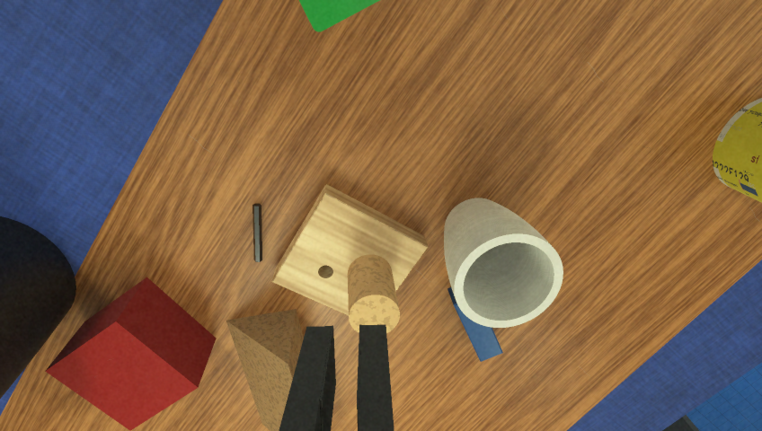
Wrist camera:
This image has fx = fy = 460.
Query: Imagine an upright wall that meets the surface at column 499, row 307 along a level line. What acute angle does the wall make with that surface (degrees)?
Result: ~2°
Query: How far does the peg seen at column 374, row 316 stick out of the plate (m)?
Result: ~0.041 m
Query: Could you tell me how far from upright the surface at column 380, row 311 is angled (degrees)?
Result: ~90°
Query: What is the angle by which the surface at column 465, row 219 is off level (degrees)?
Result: ~82°
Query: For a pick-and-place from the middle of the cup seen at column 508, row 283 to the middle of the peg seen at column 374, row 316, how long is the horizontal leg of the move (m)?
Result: ~0.069 m
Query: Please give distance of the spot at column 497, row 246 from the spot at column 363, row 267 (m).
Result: ~0.084 m
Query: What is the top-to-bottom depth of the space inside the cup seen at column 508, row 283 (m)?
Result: ~0.058 m
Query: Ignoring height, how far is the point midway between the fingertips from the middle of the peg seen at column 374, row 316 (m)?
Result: ~0.047 m
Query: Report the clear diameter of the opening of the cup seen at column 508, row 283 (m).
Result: ~0.045 m
